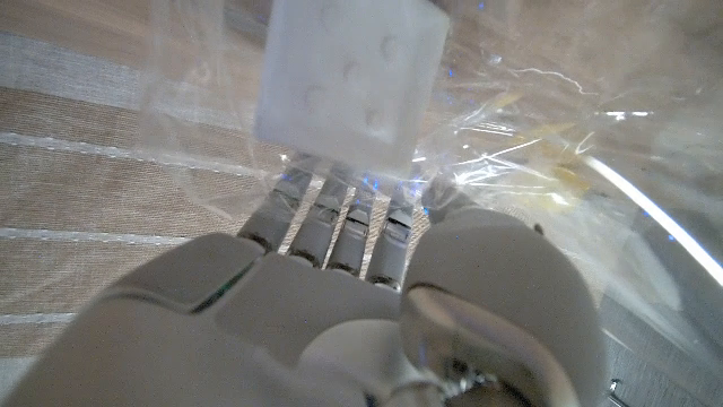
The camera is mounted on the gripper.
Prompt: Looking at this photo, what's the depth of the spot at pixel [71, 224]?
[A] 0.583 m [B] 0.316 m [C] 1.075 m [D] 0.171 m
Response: B

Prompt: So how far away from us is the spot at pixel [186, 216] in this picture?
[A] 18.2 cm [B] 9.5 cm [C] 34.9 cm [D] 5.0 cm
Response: C

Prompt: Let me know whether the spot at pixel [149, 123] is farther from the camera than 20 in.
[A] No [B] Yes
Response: A

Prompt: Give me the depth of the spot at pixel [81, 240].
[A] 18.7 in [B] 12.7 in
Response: B

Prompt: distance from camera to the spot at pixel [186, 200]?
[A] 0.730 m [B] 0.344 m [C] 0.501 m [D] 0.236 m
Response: B

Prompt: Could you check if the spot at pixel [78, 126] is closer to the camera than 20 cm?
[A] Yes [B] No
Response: B

